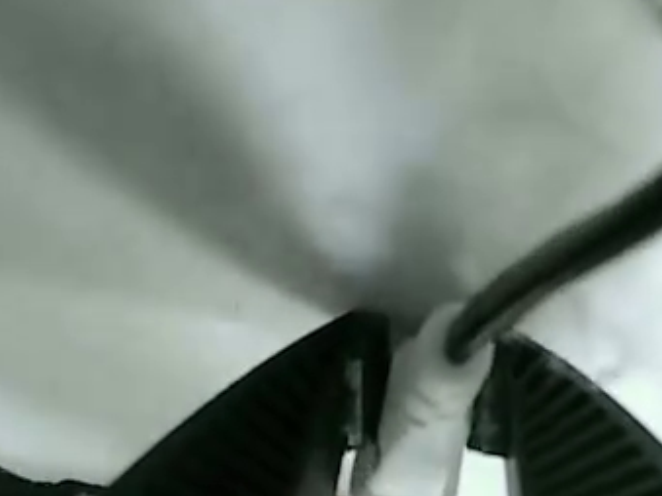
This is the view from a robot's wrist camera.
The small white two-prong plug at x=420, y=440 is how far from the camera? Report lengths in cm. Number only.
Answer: 12.4
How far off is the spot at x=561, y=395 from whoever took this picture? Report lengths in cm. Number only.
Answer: 11.0
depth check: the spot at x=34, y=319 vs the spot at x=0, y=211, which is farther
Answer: spot at x=34, y=319
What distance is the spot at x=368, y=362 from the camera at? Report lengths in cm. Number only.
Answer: 12.1
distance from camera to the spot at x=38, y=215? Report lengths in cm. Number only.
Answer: 11.2
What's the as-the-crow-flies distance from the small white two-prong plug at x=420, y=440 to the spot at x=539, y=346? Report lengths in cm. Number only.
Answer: 2.1
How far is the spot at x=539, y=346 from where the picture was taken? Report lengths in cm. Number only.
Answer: 12.2
